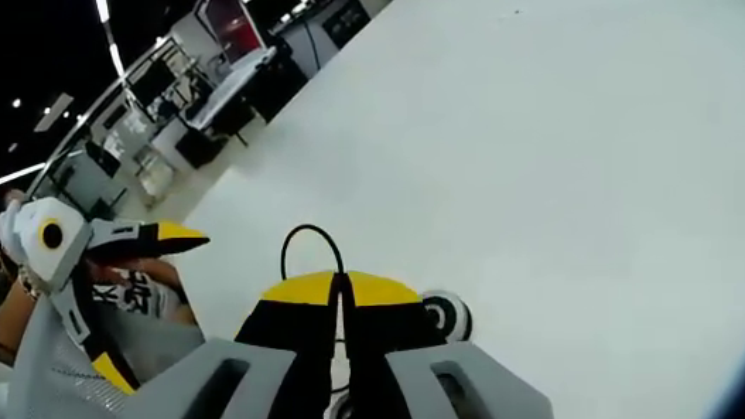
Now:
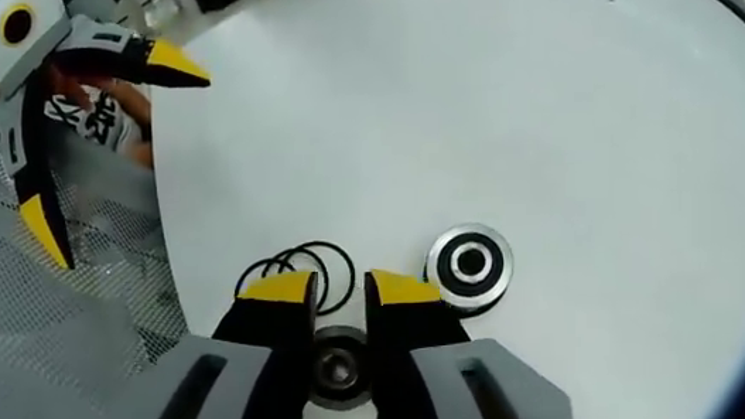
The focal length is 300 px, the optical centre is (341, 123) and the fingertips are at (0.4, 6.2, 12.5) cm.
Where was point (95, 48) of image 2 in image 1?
[116, 240]
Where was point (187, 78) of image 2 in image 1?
[194, 241]
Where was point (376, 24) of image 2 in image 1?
[336, 149]
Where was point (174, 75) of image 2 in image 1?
[184, 242]
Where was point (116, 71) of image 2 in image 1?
[139, 253]
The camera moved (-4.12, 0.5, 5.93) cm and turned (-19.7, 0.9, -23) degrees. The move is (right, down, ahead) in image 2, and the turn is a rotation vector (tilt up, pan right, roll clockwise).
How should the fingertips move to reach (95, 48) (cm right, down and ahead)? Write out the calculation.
Match in image 1: (116, 240)
Lens distortion: too large to triangulate
Estimated depth: about 15.1 cm
Right of the camera: about -17.1 cm
Down from the camera: about -5.2 cm
Offset = (right, down, depth) - fingertips = (-17.1, -5.2, 15.1) - (0.4, 6.2, 12.5) = (-17.5, -11.4, 2.6) cm
If I closed now, would that point be between the fingertips? no
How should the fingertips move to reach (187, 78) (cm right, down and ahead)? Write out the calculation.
Match in image 1: (194, 241)
Lens distortion: too large to triangulate
Estimated depth: about 18.1 cm
Right of the camera: about -10.4 cm
Down from the camera: about -3.0 cm
Offset = (right, down, depth) - fingertips = (-10.4, -3.0, 18.1) - (0.4, 6.2, 12.5) = (-10.8, -9.2, 5.6) cm
If I closed now, would that point be between the fingertips? no
